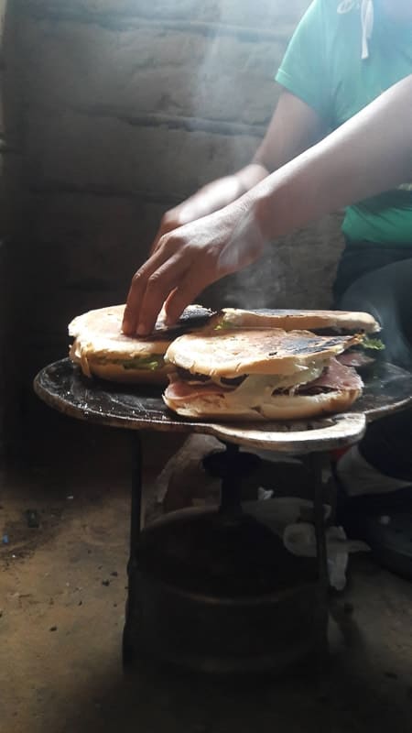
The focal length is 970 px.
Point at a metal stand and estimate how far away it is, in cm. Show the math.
Position in the image: (225, 516)
Endpoints: (130, 554), (322, 510)
Apparent size = sqrt((322 - 130)^2 + (554 - 510)^2) = 197 px
True size ≈ 21.5 cm
Depth = focal length * true size / apparent size = 970 * 21.5 / 197 = 105.9 cm
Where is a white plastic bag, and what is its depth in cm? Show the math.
Position in the image: (333, 545)
Endpoints: (285, 529), (347, 560)
Apparent size = sqrt((347 - 285)^2 + (560 - 529)^2) = 69 px
True size ≈ 9.0 cm
Depth = focal length * true size / apparent size = 970 * 9.0 / 69 = 126.5 cm
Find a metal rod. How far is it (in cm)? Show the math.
Position in the image: (319, 552)
Endpoints: (316, 453), (323, 656)
Apparent size = sqrt((323 - 316)^2 + (656 - 453)^2) = 203 px
True size ≈ 21.6 cm
Depth = focal length * true size / apparent size = 970 * 21.6 / 203 = 103.2 cm
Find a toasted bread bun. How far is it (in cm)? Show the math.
Position in the image: (253, 352)
Endpoints: (165, 355), (357, 341)
Apparent size = sqrt((357 - 165)^2 + (355 - 341)^2) = 193 px
True size ≈ 19.0 cm
Depth = focal length * true size / apparent size = 970 * 19.0 / 193 = 95.5 cm
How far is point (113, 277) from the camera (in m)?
1.639
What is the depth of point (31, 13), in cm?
152.8
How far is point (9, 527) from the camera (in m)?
1.398
